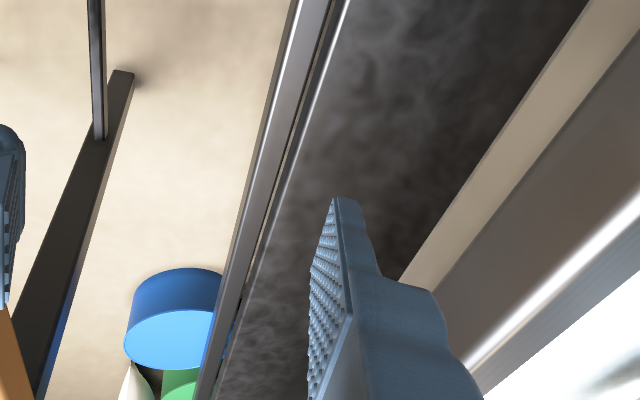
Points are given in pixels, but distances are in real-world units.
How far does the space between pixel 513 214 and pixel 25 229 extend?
1.46m

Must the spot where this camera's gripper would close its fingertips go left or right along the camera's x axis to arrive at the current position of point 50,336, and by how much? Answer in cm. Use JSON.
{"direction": "left", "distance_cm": 31.4}

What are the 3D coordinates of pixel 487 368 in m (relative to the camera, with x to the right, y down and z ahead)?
(0.088, 0.088, 0.204)

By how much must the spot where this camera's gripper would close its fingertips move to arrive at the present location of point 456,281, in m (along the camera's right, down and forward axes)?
(0.074, 0.032, 0.067)

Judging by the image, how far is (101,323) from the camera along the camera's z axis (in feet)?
5.28

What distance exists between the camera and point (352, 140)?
2.590 ft

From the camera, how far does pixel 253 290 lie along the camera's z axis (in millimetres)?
1052

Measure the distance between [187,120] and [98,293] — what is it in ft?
2.78

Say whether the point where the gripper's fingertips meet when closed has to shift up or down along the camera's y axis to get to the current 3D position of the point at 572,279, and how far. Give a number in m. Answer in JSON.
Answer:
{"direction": "down", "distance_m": 0.020}

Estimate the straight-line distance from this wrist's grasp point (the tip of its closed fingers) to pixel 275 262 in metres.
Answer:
0.87

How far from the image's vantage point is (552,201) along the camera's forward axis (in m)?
0.16

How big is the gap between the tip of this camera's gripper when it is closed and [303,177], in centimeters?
68.6

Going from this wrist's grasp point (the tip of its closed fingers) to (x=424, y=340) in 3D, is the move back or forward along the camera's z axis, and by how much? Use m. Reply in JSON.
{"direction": "back", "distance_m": 0.071}

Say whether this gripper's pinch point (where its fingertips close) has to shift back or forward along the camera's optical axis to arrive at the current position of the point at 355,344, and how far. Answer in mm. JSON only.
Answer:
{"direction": "back", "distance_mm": 74}

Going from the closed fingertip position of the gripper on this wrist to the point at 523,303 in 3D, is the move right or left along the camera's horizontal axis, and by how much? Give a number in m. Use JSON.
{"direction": "right", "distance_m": 0.090}

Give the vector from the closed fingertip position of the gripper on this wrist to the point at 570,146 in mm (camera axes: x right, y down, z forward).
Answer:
(102, -34, 14)

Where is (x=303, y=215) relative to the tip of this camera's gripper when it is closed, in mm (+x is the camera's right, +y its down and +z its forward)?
(-38, 24, 758)

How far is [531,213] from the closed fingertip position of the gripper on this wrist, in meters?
0.10

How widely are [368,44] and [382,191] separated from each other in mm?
351

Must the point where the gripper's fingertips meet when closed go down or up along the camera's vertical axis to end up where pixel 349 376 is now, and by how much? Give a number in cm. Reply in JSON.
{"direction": "down", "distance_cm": 1.9}
